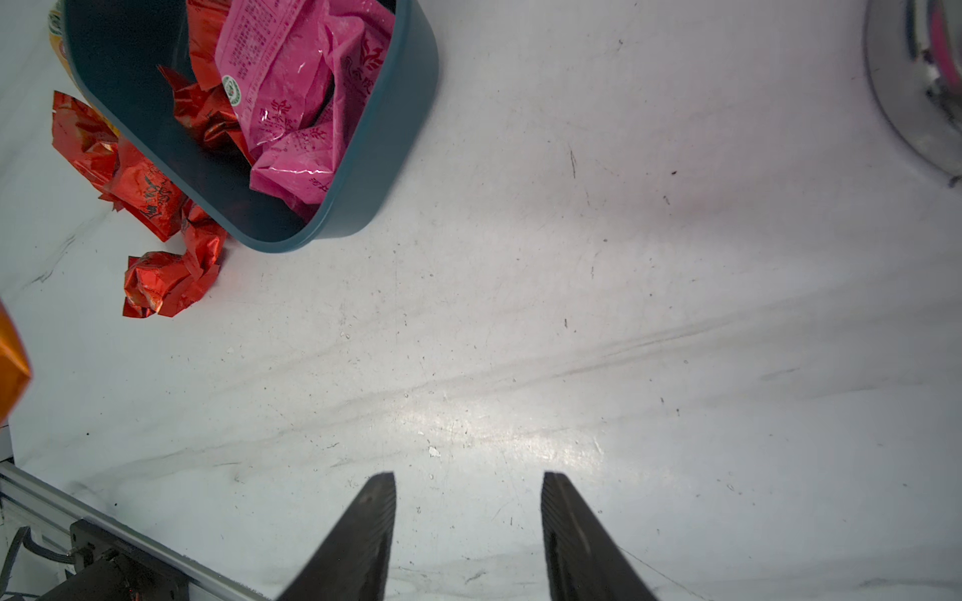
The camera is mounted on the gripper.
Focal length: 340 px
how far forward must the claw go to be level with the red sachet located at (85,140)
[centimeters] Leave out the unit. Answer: 23
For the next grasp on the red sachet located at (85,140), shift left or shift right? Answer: left
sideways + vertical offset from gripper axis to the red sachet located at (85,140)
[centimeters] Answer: 31 left and 7 up
